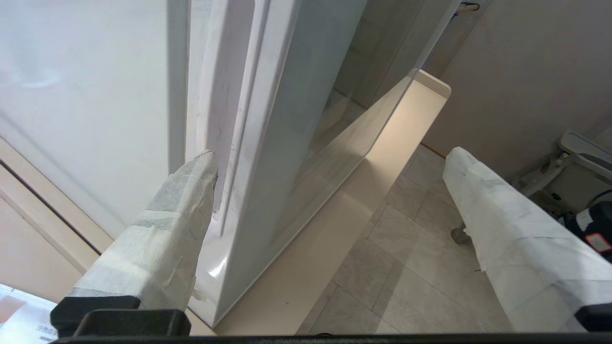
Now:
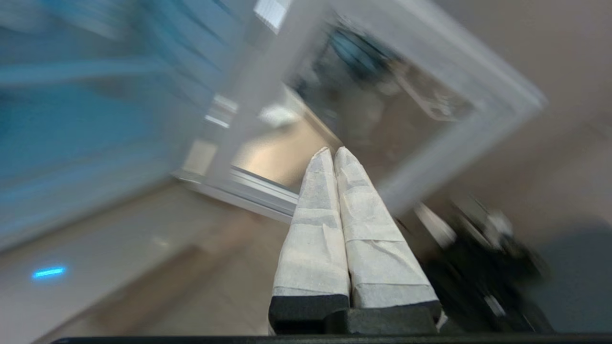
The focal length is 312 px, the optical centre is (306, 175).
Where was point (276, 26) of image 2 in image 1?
out of view
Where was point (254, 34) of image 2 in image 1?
out of view
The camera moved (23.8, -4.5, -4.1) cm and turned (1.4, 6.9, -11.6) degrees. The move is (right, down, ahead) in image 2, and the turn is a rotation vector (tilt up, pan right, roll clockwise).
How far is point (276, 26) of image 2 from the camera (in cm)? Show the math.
Match in image 1: out of view, so can't triangulate
Depth by eye ~ 37.2 cm
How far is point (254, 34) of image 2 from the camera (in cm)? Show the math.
Match in image 1: out of view, so can't triangulate
Depth by eye ~ 38.1 cm
